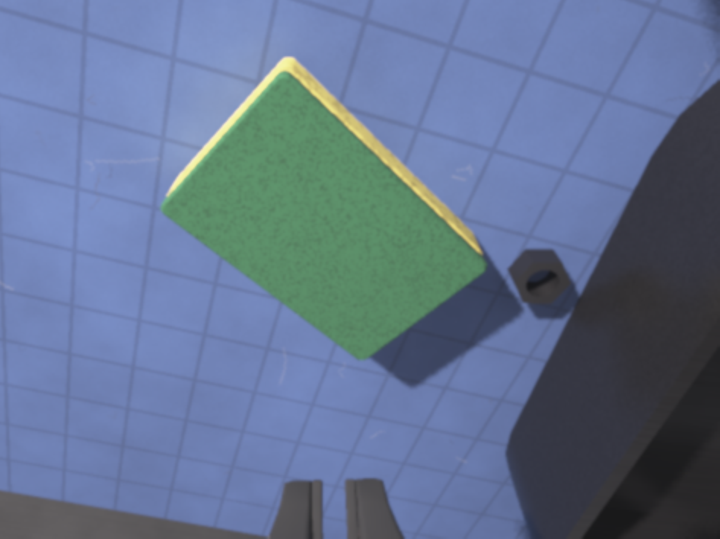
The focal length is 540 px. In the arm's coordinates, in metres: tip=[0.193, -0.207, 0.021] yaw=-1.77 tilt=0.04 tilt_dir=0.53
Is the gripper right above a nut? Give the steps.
Nut: at (544, 285)
Going straight down, the gripper lands at: (334, 295)
Offset right in the picture ≈ 0.085 m
Offset up in the picture ≈ -0.010 m
Picture right, in the arm's axes = (cos(yaw), sin(yaw)) = (cos(-1.77), sin(-1.77)) = (-0.198, -0.980)
Picture up, in the arm's axes = (-sin(yaw), cos(yaw)) = (0.980, -0.198)
Move = offset right · picture right + offset up · picture up = 0.085 · (-0.198, -0.980) + (-0.010) · (0.980, -0.198) = (-0.027, -0.081) m
Target = tip + move = (0.193, -0.207) + (-0.027, -0.081) = (0.166, -0.288) m
Distance to move = √((-0.027)² + (-0.081)²) = 0.085 m
Lined up (within 0.02 m)? 0.085 ≥ 0.02, so no
